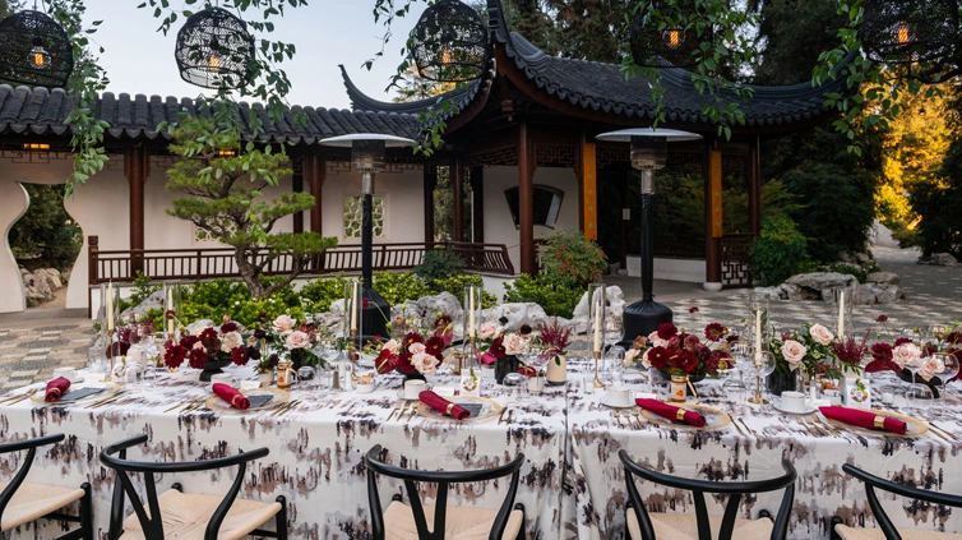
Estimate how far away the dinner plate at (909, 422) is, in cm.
194.0
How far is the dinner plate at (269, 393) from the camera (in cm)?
226.2
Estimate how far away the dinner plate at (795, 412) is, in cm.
210.7
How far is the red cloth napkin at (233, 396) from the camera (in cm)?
218.8
